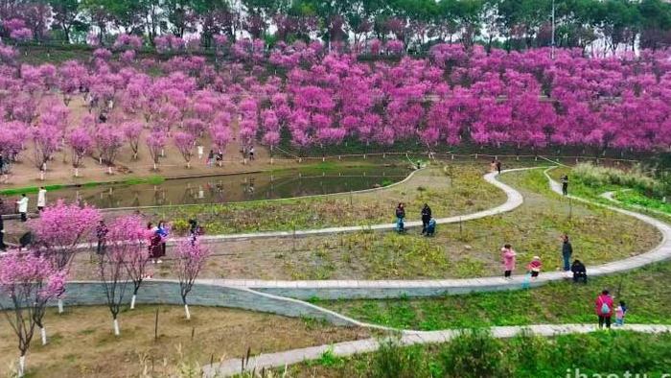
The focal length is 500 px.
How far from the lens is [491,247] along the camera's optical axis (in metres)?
24.2

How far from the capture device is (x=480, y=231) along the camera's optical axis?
26203mm

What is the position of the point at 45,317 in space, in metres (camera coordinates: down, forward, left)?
(4.70, 18.19, 10.65)

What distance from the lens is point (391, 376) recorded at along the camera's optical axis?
403 inches

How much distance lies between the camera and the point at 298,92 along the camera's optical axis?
70.6m

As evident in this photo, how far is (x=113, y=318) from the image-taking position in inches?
695

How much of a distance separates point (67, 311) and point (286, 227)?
36.8 ft

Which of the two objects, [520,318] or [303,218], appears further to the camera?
[303,218]

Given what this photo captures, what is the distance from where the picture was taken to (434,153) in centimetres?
6400

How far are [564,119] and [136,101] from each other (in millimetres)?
55775

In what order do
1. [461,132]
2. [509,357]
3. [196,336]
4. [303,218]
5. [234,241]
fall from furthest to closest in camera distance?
[461,132]
[303,218]
[234,241]
[196,336]
[509,357]

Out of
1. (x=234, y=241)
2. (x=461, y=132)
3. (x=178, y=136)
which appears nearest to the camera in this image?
(x=234, y=241)

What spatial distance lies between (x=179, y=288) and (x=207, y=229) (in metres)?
7.34

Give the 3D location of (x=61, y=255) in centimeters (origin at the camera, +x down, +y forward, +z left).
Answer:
(257, 1912, 1057)

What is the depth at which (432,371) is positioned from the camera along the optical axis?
1184cm

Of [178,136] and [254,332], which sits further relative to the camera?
[178,136]

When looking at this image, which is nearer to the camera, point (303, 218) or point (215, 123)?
point (303, 218)

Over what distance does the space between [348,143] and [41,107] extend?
3618cm

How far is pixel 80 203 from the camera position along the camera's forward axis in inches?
1319

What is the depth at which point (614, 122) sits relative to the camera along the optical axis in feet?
215

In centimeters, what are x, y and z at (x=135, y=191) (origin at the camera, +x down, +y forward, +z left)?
(20, 4031, 1627)

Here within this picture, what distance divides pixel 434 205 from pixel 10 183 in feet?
109

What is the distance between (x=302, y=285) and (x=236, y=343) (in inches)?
156
